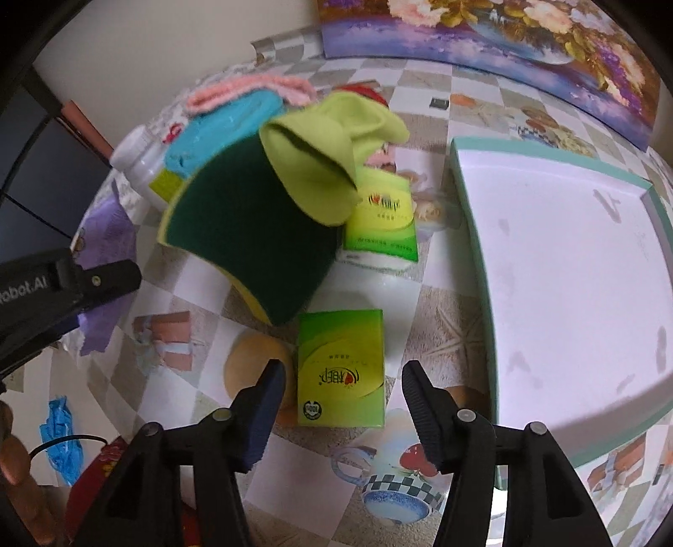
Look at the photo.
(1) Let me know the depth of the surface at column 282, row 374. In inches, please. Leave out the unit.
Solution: 4.4
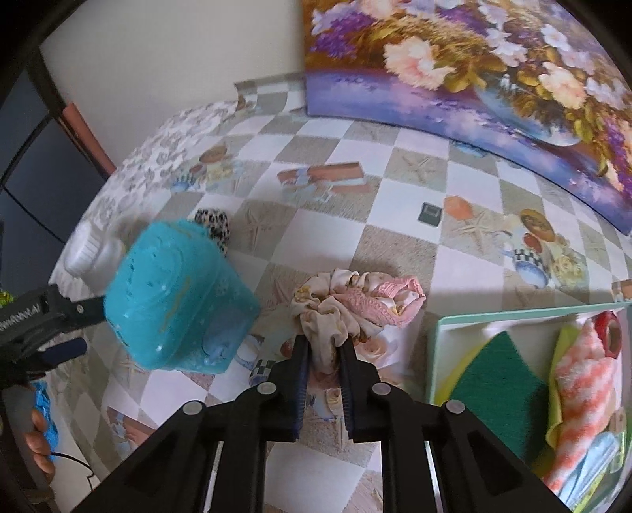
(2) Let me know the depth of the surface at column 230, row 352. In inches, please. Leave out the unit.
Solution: 6.3
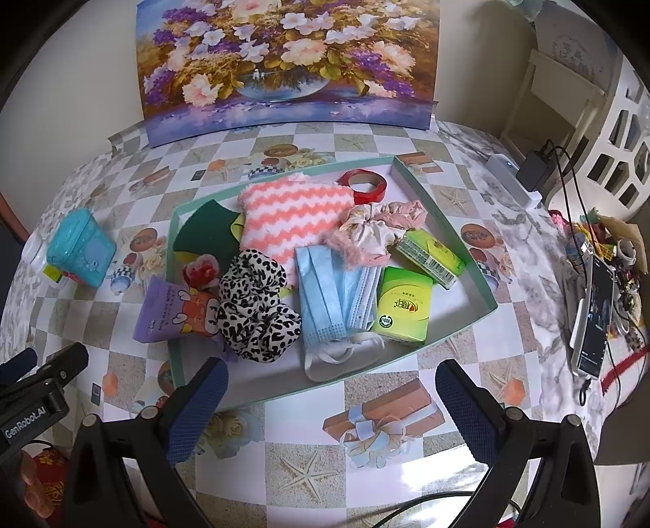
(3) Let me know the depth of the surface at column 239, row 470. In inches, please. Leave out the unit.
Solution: 6.2
